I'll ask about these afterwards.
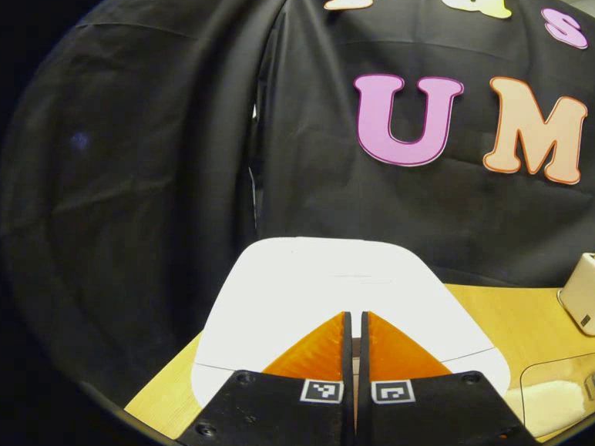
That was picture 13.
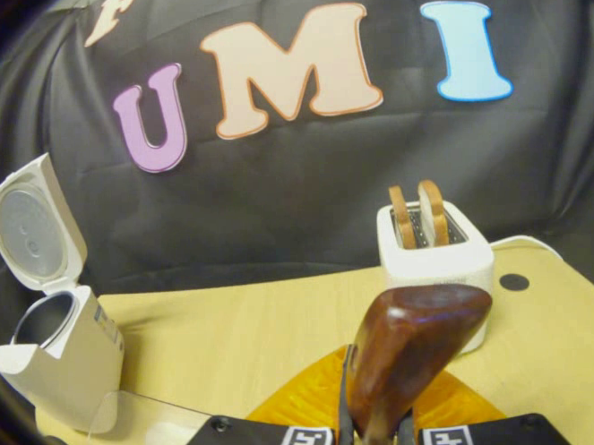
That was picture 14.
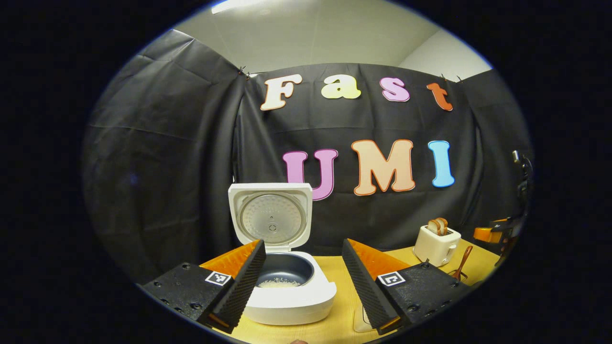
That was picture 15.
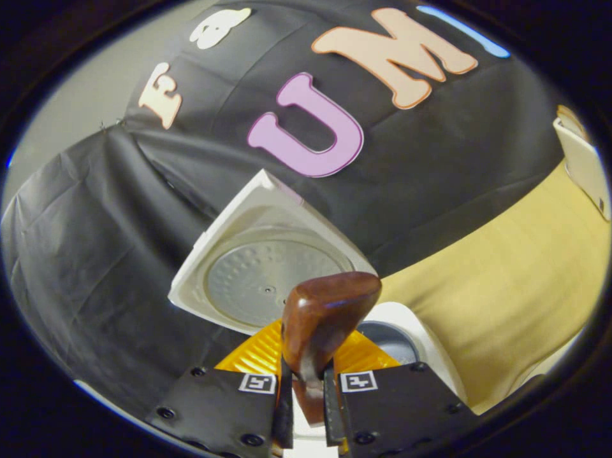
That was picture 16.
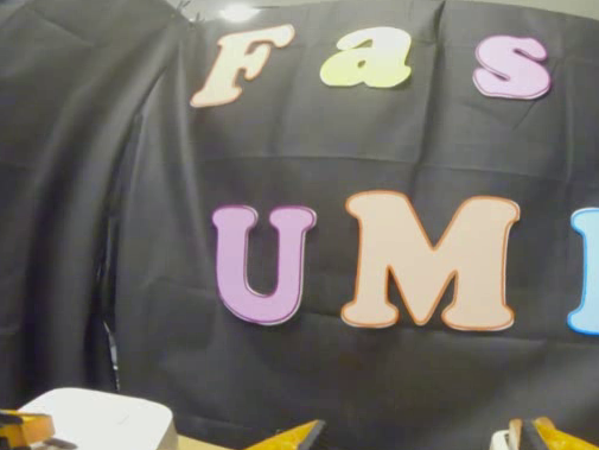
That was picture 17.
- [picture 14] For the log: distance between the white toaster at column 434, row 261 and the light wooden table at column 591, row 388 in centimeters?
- approx. 28.8 centimetres
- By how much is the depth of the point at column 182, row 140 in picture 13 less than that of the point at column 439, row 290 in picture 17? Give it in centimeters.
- 23.0 centimetres
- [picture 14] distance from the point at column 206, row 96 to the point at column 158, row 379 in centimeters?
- approx. 66.2 centimetres
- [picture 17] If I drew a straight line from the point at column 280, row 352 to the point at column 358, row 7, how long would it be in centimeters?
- approx. 112.0 centimetres
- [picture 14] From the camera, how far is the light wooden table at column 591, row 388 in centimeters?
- approx. 14.6 centimetres
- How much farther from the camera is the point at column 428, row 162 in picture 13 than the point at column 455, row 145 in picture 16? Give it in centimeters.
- 18.5 centimetres
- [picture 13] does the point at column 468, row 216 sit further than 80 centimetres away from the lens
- no
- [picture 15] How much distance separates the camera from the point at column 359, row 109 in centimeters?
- approx. 73.9 centimetres
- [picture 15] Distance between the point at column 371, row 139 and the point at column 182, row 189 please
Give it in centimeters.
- approx. 92.7 centimetres
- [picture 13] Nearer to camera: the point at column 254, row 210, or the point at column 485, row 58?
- the point at column 485, row 58
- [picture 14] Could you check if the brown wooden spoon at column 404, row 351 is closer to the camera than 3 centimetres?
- no
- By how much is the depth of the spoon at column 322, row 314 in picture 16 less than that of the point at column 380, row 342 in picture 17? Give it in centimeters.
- 70.6 centimetres
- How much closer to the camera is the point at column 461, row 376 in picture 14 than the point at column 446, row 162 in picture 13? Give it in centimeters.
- 27.6 centimetres
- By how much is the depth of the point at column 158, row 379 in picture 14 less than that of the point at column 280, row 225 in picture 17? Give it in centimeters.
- 52.1 centimetres
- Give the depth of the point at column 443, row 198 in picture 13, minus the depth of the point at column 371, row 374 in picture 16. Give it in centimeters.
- 51.3 centimetres
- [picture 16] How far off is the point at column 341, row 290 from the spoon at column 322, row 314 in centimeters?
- approx. 1.2 centimetres
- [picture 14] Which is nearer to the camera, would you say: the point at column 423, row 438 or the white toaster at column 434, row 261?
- the point at column 423, row 438
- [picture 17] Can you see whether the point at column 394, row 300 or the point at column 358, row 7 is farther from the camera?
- the point at column 358, row 7
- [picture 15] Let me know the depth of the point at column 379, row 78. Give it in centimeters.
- approx. 70.6 centimetres
